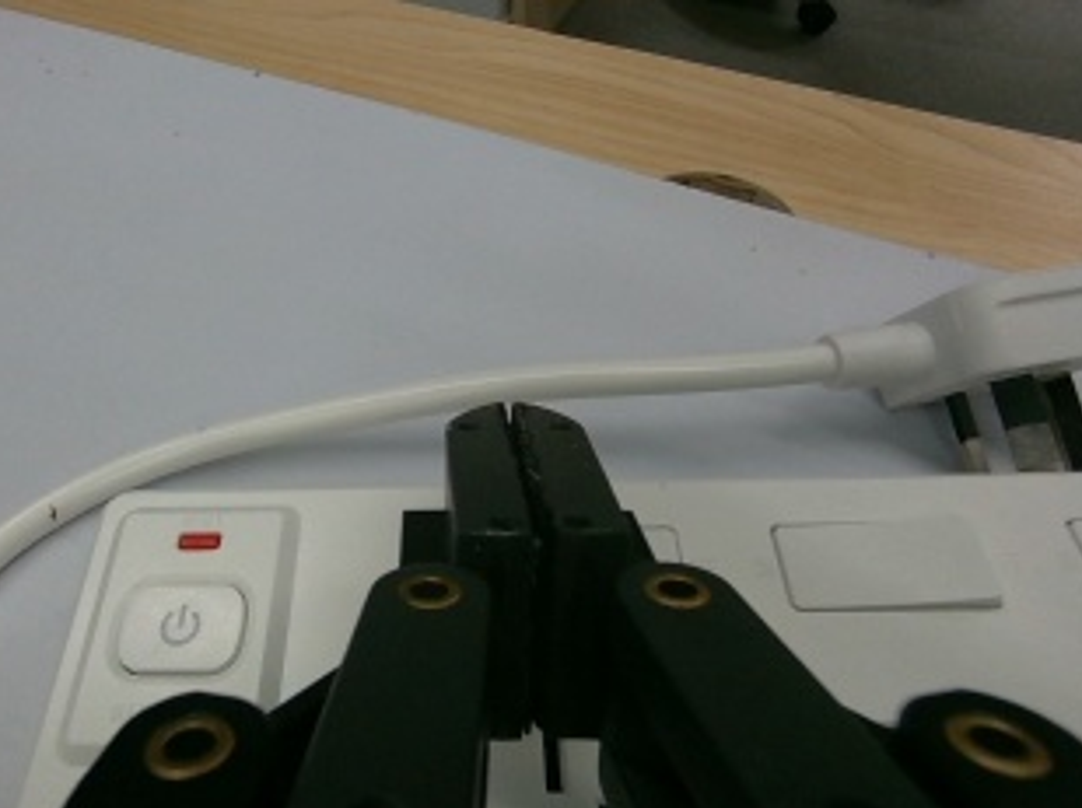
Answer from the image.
(1) If a card slides sideways across the lens and the white plug is still visible after the power button seen at 180,627 is hidden, which side did the card come from, left or right?
Solution: Left.
(2) Sweeping your eyes across the image from left to right, which do you reach first, the strip or the power button seen at 180,627?
Solution: The power button.
